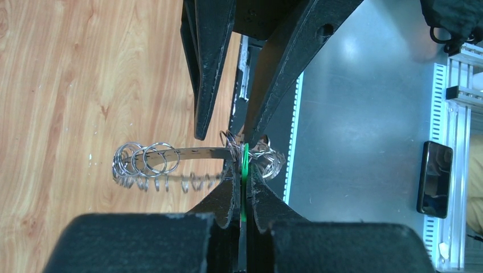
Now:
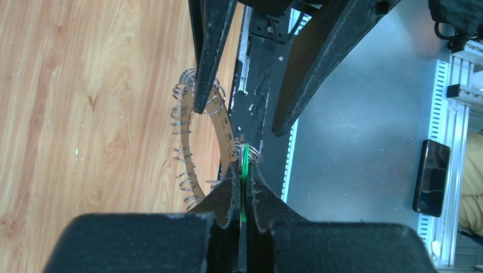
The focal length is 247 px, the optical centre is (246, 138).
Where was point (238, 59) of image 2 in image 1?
[238, 68]
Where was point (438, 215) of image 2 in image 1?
[444, 216]
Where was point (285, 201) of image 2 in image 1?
[287, 202]
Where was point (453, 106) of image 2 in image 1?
[453, 108]
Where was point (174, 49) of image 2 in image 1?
[179, 61]
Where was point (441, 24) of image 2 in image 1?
[436, 29]
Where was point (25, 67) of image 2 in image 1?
[46, 81]
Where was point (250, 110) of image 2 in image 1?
hidden
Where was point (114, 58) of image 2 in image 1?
[124, 71]
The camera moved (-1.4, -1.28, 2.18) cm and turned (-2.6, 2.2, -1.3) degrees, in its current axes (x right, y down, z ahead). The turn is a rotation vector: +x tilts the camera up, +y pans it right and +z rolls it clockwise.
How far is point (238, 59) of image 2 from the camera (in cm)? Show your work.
Same point in image 1: (238, 68)
Lens distortion: small
With the camera's turn undone = (238, 68) rotated by (2.6, -2.2, 1.3) degrees = (230, 55)
Parallax in x = 230 − 238 = -8 px, too small to triangulate
Depth ≈ 42.5 cm
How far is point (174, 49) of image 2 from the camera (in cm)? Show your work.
Same point in image 1: (179, 61)
Lens distortion: small
With the camera's turn undone = (179, 61) rotated by (2.6, -2.2, 1.3) degrees = (170, 46)
Parallax in x = 170 − 174 = -4 px, too small to triangulate
Depth ≈ 39.3 cm
